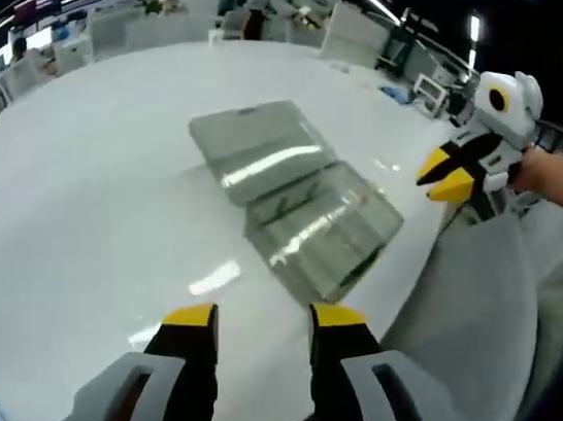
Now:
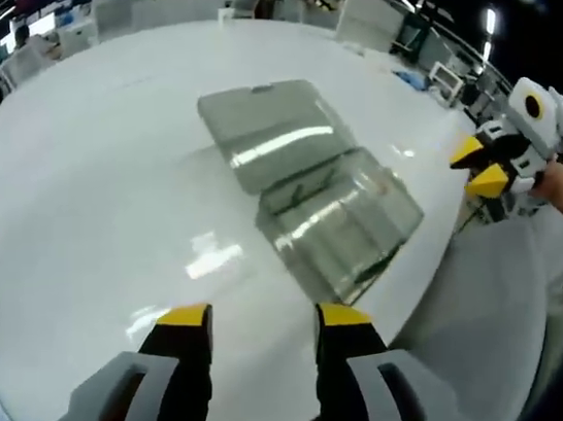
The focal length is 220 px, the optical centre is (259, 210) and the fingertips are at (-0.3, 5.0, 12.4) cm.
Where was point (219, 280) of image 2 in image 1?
[211, 288]
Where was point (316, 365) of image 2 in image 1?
[310, 366]
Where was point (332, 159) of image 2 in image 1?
[313, 172]
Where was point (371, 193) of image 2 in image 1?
[354, 204]
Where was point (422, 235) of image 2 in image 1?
[402, 238]
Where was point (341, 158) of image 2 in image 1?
[322, 171]
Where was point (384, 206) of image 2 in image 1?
[364, 214]
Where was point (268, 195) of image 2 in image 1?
[254, 206]
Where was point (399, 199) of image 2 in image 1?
[379, 206]
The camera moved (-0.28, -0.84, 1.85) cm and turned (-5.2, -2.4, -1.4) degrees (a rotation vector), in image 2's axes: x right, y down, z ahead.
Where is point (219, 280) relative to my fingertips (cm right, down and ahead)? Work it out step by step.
Same point in image 1: (211, 288)
Lens distortion: too large to triangulate
Estimated depth: about 18.4 cm
Right of the camera: about -3.4 cm
Down from the camera: about 6.1 cm
Offset = (right, down, depth) - fingertips = (-3.4, 6.1, 18.4) - (-0.3, 5.0, 12.4) = (-3.1, 1.1, 6.0) cm
Between the fingers? no
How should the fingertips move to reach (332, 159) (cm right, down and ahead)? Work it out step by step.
Same point in image 1: (313, 172)
Lens distortion: small
Corrected for the turn = (313, 172) rotated by (5.2, 2.4, 1.4) degrees = (325, 152)
Shift in x = 325 - 332 = -7 px, too small to triangulate
Estimated depth: about 22.1 cm
Right of the camera: about 7.9 cm
Down from the camera: about -5.5 cm
Offset = (right, down, depth) - fingertips = (7.9, -5.5, 22.1) - (-0.3, 5.0, 12.4) = (8.2, -10.5, 9.7) cm
Between the fingers? no
